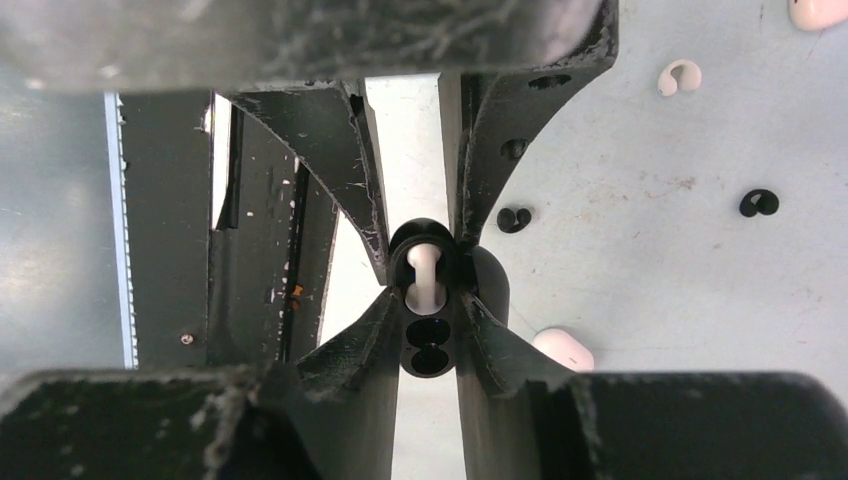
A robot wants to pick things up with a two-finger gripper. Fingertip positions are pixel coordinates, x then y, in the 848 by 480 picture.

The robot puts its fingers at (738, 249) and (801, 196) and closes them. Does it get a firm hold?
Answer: No

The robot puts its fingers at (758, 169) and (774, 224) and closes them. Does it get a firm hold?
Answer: Yes

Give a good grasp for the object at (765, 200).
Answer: [[717, 224], [794, 182]]

